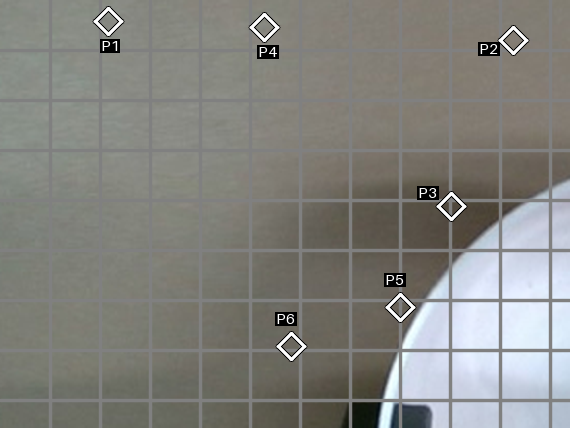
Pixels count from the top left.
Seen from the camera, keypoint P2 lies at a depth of 21 centimetres.
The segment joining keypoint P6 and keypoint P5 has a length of 3 centimetres.
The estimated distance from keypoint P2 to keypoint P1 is 11 centimetres.
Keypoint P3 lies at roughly 21 centimetres from the camera.
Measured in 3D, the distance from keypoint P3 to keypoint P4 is 7 centimetres.
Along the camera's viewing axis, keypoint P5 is 22 centimetres out.
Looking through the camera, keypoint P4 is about 22 centimetres away.
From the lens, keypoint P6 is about 22 centimetres away.
